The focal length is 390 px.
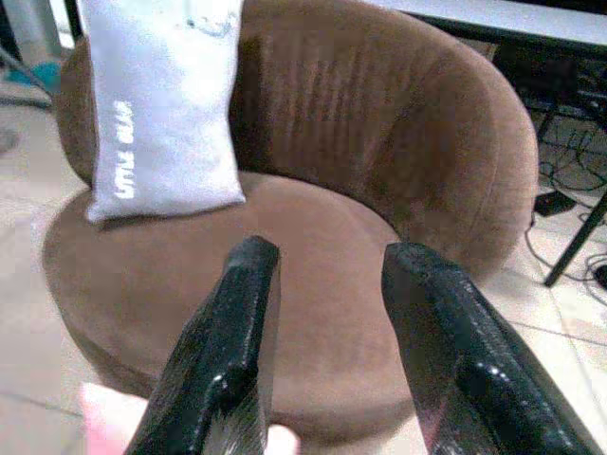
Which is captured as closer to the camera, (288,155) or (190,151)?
(190,151)

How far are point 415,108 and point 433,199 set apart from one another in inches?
7.37

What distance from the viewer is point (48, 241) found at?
0.666 meters

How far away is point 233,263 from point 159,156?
0.598 m

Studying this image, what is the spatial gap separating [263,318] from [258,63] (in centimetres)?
81.2

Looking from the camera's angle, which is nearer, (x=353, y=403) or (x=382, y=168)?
(x=353, y=403)

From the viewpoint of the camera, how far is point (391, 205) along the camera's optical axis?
2.558 ft

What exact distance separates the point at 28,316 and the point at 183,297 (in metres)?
0.656

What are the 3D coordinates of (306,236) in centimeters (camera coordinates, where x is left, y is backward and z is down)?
(-0.3, -69.5, 1.9)

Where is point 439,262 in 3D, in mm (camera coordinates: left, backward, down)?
(-29, -82, 8)

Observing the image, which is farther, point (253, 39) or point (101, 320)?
point (253, 39)

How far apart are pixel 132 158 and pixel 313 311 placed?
1.238ft

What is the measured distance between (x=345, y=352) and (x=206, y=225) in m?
0.322

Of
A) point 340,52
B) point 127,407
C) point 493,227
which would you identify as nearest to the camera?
point 127,407

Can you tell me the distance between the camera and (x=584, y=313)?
47.91 inches

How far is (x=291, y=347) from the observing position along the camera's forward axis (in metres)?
0.525

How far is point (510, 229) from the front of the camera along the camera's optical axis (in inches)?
22.76

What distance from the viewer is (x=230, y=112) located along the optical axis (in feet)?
2.706

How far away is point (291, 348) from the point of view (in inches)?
20.64

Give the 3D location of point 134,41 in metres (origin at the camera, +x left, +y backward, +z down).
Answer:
(0.263, -0.582, -0.285)

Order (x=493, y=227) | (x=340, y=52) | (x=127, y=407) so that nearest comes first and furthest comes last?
(x=127, y=407)
(x=493, y=227)
(x=340, y=52)

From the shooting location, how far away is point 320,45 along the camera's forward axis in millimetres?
782

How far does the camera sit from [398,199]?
0.755m
